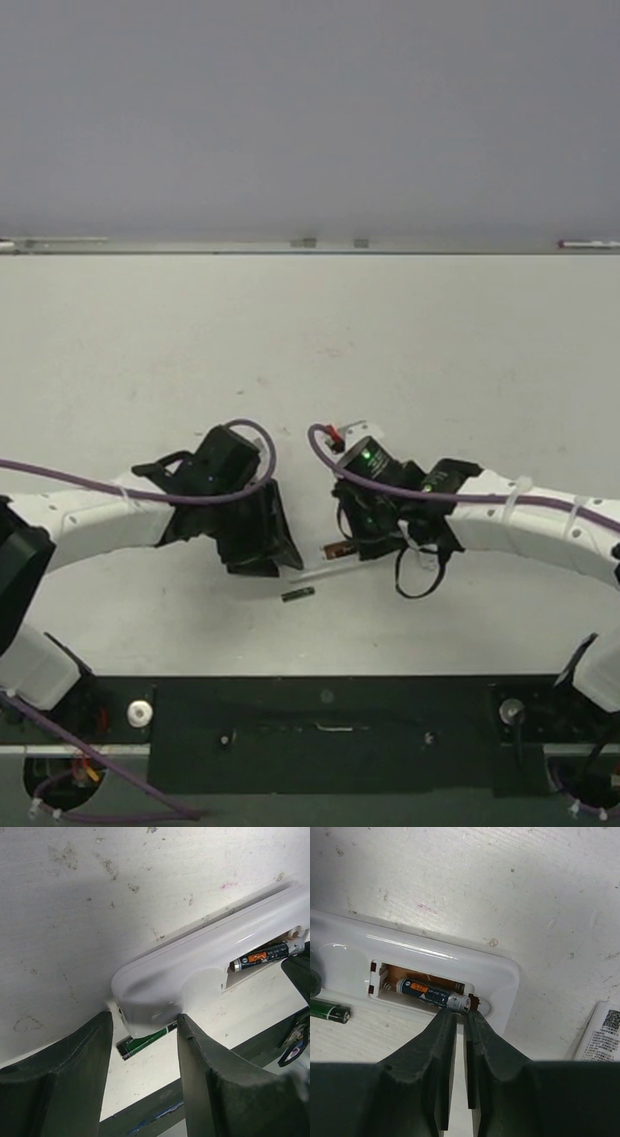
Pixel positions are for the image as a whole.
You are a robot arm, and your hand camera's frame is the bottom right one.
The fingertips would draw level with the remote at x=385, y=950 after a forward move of 2.4 centimeters.
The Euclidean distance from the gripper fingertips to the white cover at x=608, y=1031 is 9.1 centimeters.
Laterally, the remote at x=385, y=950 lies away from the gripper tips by 3.8 centimeters to the left.
